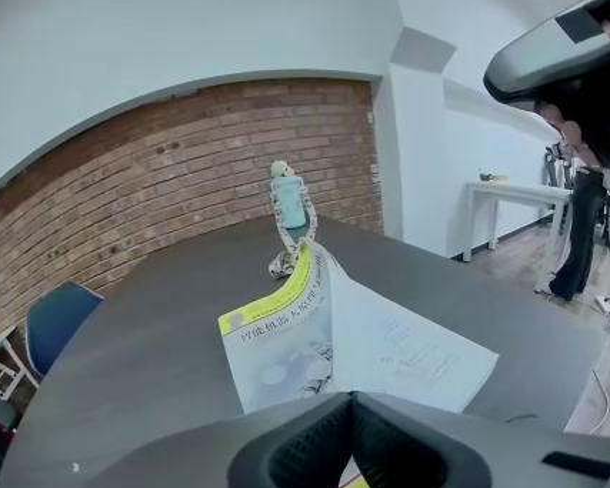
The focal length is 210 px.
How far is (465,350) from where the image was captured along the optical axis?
170 mm

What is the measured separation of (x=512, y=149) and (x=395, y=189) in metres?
2.299

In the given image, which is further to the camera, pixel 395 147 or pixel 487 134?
pixel 487 134

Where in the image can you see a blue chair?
(59, 320)

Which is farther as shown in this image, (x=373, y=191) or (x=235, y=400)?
(x=373, y=191)

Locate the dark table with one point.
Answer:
(135, 368)

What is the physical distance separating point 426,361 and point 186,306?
1.603 feet

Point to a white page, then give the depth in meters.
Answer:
(406, 347), 0.199 meters

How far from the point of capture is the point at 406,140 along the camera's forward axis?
1394 mm

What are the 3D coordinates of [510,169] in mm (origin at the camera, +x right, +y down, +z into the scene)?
(2672, -1168, 2131)

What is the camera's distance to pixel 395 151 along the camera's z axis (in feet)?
4.706

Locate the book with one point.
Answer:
[275, 353]

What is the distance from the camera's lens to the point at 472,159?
1885 mm

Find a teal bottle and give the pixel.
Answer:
(290, 201)

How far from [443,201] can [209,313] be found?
1.881 m

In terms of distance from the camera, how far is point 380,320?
24.9 cm

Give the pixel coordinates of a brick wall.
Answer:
(150, 167)

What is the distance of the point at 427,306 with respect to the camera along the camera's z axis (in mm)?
268

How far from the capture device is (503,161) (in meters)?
2.058

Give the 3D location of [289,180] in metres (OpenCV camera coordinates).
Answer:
(-0.064, -0.247, 0.859)

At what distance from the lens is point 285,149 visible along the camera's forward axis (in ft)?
4.585

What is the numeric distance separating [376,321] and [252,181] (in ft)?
4.270

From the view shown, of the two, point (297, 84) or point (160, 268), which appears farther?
point (297, 84)
